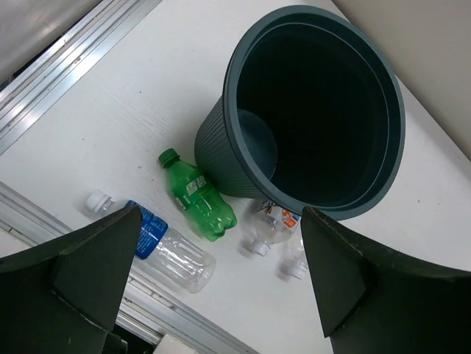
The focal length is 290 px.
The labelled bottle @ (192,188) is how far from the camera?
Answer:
Depth: 43.6 cm.
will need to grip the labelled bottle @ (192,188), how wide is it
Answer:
My estimate is 6.0 cm.
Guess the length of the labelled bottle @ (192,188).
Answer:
It measures roughly 15.7 cm.
